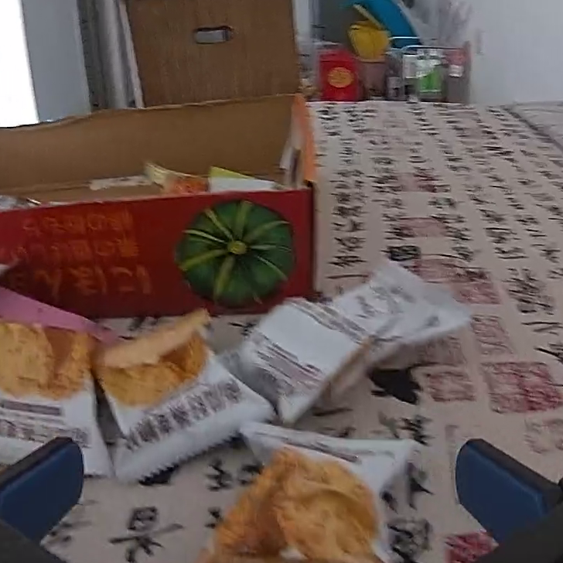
2.5 cm wide hole, the white packet at 301,348 pass or not
Return a boolean.
=> False
Can you estimate how far the red box at 113,250 is from the cracker packet at 177,404?
=> ~9.9 cm.
Estimate the distance between the camera and the white packet at 301,348.
=> ~22.9 cm.
